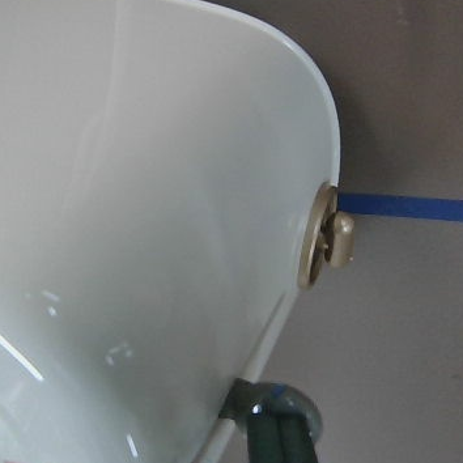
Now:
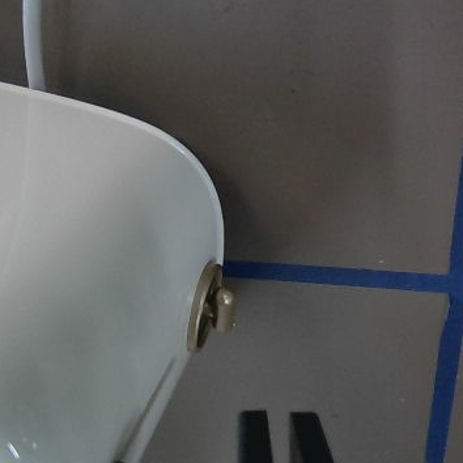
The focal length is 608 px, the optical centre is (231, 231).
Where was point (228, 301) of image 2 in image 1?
[346, 229]
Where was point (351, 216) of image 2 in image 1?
out of view
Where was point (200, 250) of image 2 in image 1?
[314, 169]
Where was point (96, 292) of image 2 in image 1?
[200, 205]
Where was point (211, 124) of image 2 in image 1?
[329, 26]
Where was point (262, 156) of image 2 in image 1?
[390, 63]
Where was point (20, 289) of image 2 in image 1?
[112, 195]
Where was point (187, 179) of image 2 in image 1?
[303, 86]
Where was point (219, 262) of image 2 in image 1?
[334, 184]
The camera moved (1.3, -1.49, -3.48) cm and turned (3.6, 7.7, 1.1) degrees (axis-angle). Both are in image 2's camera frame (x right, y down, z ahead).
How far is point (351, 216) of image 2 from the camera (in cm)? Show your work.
Match in image 1: out of view, so can't triangulate
Estimated depth ≈ 27.2 cm
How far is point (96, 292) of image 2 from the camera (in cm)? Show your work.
Match in image 1: (200, 205)
Lens distortion: small
Corrected for the turn = (200, 205) rotated by (-3.6, -7.7, -1.1) degrees = (117, 245)
Parallax in y = 245 - 292 = -47 px
Pixels from centre = 245 - 231 = 14 px
Depth = (focal length * move down - pixels from centre * move ahead) / parallax = (608 * (-1.49) - 14 * (-3.48)) / (-47) = (-905.92 - (-48.72)) / (-47) = -857.2 / (-47) = 18.2 cm
